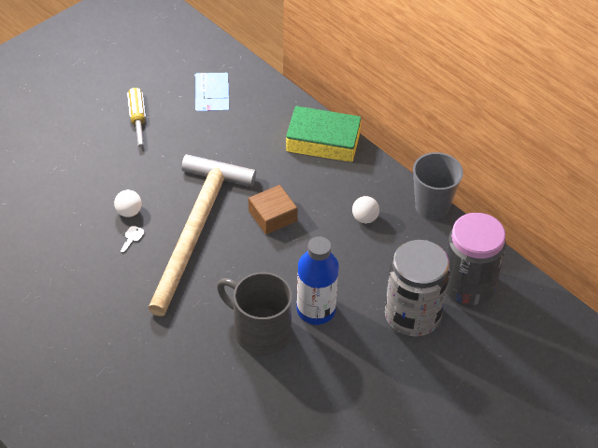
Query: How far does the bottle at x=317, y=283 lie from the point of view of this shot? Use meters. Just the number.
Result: 1.6
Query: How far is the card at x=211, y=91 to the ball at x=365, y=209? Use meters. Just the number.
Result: 0.4
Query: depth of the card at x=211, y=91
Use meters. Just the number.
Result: 2.0
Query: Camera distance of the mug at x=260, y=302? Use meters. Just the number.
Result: 1.7
